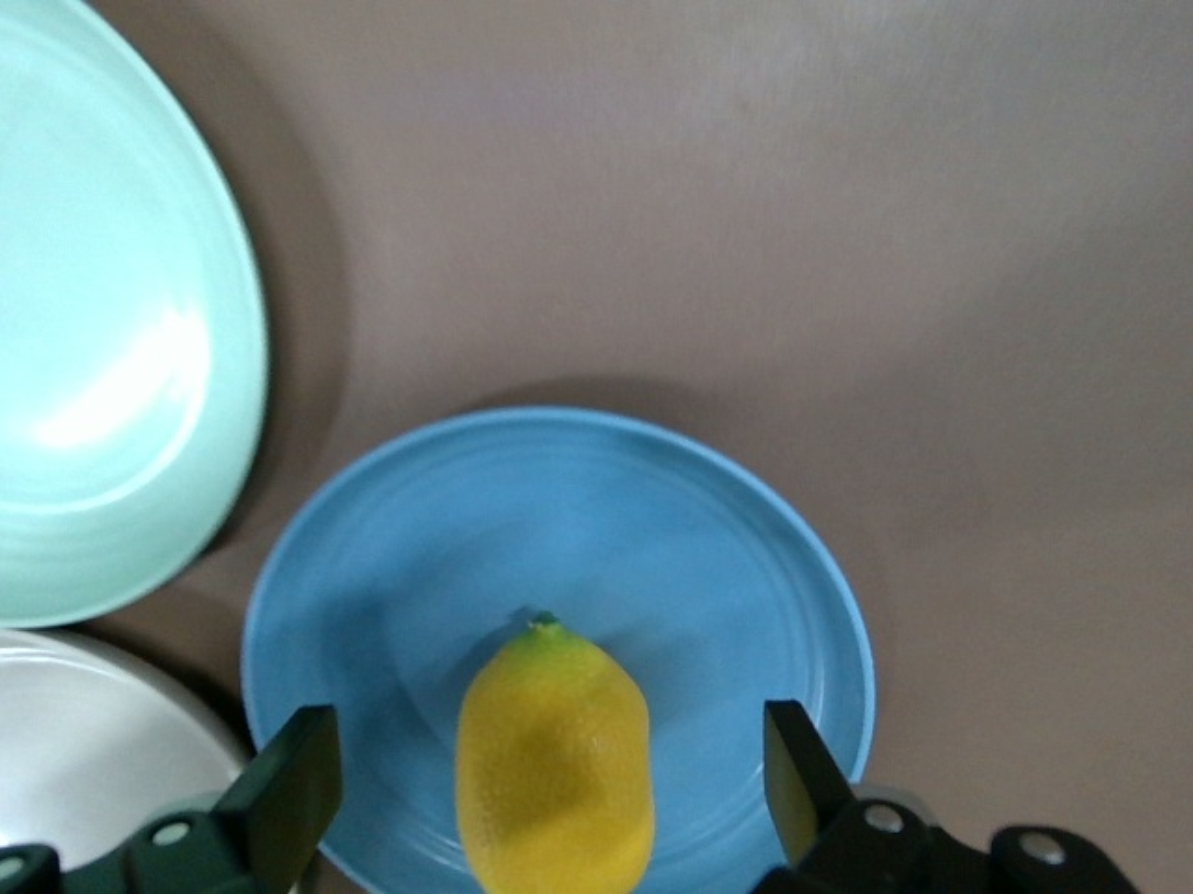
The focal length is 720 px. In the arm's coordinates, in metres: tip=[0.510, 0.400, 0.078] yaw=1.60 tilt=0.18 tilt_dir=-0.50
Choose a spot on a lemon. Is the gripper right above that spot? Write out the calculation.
Lemon: pixel (552, 745)
Spot straight below the gripper: (584, 579)
Offset right in the image ~ -0.004 m
Offset up in the image ~ -0.026 m
Image right, in the arm's axes = (cos(yaw), sin(yaw)) = (cos(1.60), sin(1.60)) = (-0.029, 1.000)
Image up, in the arm's axes = (-sin(yaw), cos(yaw)) = (-1.000, -0.029)
Move = offset right * image right + offset up * image up = -0.004 * (-0.029, 1.000) + (-0.026) * (-1.000, -0.029) = (0.026, -0.003) m
New position = tip + move = (0.510, 0.400) + (0.026, -0.003) = (0.536, 0.397) m
Length of the move = sqrt(0.026**2 + (-0.003)**2) = 0.026 m
Lined up (within 0.02 m)? 0.026 >= 0.02, so no
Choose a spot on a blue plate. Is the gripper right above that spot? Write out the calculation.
Blue plate: pixel (494, 516)
Spot straight below the gripper: (584, 579)
Offset right in the image ~ -0.027 m
Offset up in the image ~ 0.021 m
Image right, in the arm's axes = (cos(yaw), sin(yaw)) = (cos(1.60), sin(1.60)) = (-0.029, 1.000)
Image up, in the arm's axes = (-sin(yaw), cos(yaw)) = (-1.000, -0.029)
Move = offset right * image right + offset up * image up = -0.027 * (-0.029, 1.000) + 0.021 * (-1.000, -0.029) = (-0.020, -0.028) m
New position = tip + move = (0.510, 0.400) + (-0.020, -0.028) = (0.490, 0.372) m
Length of the move = sqrt((-0.020)**2 + (-0.028)**2) = 0.034 m
Lined up (within 0.02 m)? 0.034 >= 0.02, so no
